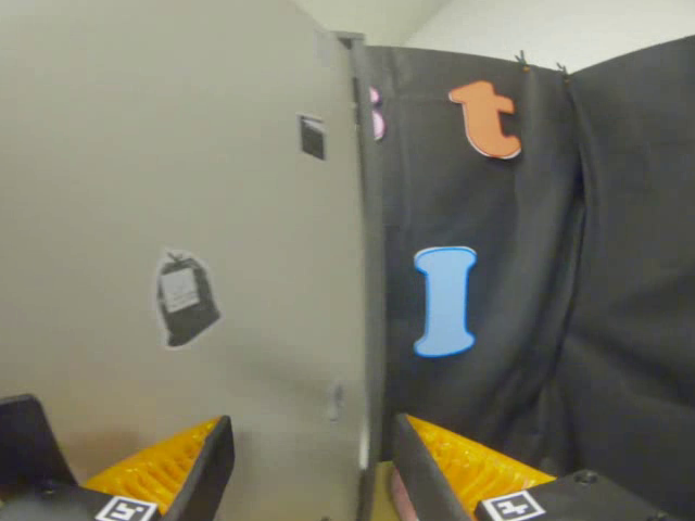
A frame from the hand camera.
point (x=454, y=67) depth value ... 86.7 centimeters
depth at point (x=566, y=176) ... 83.5 centimeters
range to point (x=504, y=367) ... 86.9 centimeters
point (x=494, y=312) camera depth ... 87.2 centimeters
camera-to-point (x=161, y=460) distance ... 8.9 centimeters
point (x=585, y=174) ↔ point (x=566, y=176) distance ... 9.0 centimeters
est. distance point (x=408, y=206) to point (x=161, y=460) ... 83.9 centimeters
